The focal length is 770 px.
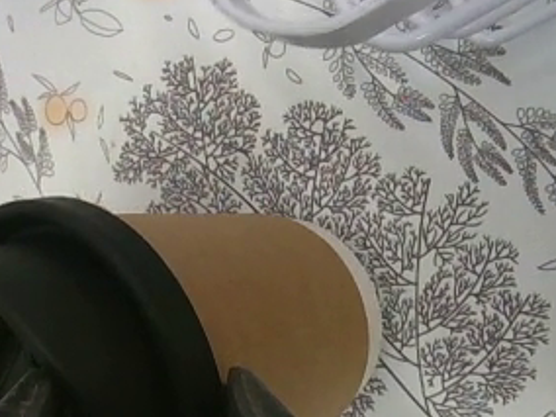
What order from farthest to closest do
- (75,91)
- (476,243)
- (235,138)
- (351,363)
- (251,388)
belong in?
1. (75,91)
2. (235,138)
3. (476,243)
4. (351,363)
5. (251,388)

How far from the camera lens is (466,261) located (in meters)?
0.22

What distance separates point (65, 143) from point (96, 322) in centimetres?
16.5

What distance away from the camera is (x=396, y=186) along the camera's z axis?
0.754 ft

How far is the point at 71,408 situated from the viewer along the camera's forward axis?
0.421 feet

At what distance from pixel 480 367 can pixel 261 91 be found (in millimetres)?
105

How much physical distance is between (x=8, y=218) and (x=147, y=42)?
0.421ft

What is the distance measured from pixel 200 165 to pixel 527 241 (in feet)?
0.34

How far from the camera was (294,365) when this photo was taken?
0.17 metres

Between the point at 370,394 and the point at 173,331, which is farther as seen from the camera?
the point at 370,394

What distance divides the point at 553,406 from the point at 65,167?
0.18 metres

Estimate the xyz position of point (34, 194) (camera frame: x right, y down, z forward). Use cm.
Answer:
(-9.5, -0.6, 29.2)

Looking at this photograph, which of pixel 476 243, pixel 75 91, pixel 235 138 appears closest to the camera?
pixel 476 243

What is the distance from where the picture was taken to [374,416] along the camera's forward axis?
23.1cm

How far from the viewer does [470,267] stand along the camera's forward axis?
0.723 ft

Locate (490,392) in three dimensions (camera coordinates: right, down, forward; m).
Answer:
(0.057, 0.051, 0.217)

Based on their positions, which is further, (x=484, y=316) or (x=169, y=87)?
(x=169, y=87)

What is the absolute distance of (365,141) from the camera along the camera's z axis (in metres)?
0.23

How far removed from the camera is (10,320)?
0.440 ft

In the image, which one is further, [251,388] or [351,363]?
[351,363]

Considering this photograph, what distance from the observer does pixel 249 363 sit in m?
0.15

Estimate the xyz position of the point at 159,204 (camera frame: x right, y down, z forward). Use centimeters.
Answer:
(-4.1, -0.1, 26.6)

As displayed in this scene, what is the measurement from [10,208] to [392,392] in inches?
4.99
